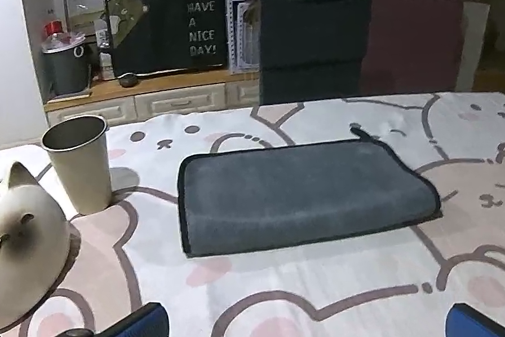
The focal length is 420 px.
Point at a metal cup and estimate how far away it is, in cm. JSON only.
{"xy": [78, 169], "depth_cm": 43.3}
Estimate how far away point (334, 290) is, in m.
0.414
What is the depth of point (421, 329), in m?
0.381
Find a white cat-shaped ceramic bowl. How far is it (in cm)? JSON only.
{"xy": [1, 248], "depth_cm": 31.8}
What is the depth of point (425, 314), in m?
0.394
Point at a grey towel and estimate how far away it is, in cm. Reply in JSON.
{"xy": [302, 195], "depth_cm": 51.2}
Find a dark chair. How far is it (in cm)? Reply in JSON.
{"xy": [314, 45], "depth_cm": 128.5}
